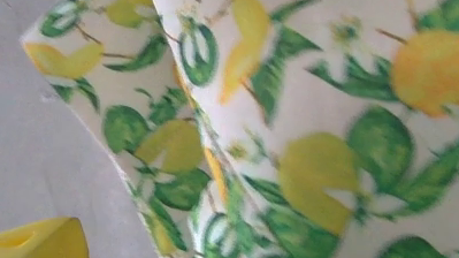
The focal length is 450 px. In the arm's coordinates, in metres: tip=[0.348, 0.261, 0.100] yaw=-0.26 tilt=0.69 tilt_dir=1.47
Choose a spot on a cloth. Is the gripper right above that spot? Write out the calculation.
Cloth: pixel (377, 46)
Going straight down, the gripper lands at: (290, 226)
Gap right in the picture: about 0.025 m
Gap up in the picture: about 0.046 m
Picture right, in the arm's axes = (cos(yaw), sin(yaw)) = (cos(-0.26), sin(-0.26)) = (0.966, -0.257)
Picture up, in the arm's axes = (-sin(yaw), cos(yaw)) = (0.257, 0.966)
Move = gap right * picture right + gap up * picture up = 0.025 * (0.966, -0.257) + 0.046 * (0.257, 0.966) = (0.036, 0.038) m
Goal = tip + move = (0.348, 0.261) + (0.036, 0.038) = (0.384, 0.299) m
Distance to move = sqrt(0.036^2 + 0.038^2) = 0.052 m
Lined up (within 0.02 m)? 0.052 >= 0.02, so no
